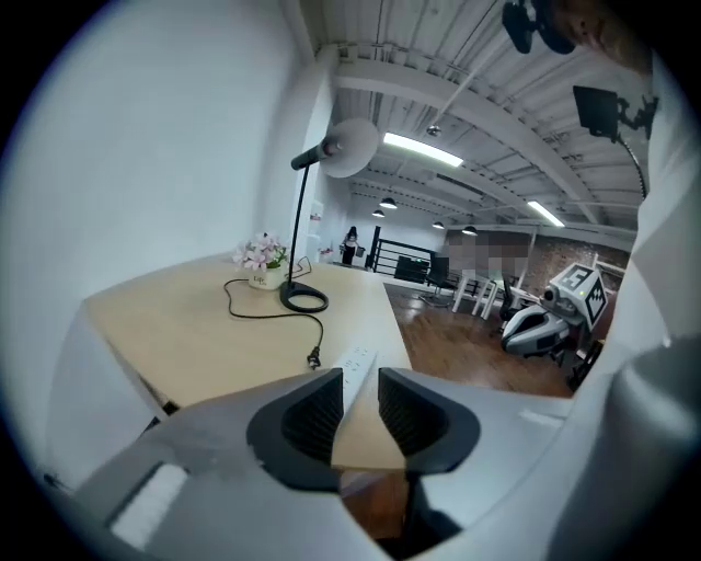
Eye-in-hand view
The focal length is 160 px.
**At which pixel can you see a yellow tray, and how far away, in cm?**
Not in frame.

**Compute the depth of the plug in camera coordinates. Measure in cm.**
28.1 cm.

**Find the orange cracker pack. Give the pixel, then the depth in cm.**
Not in frame.

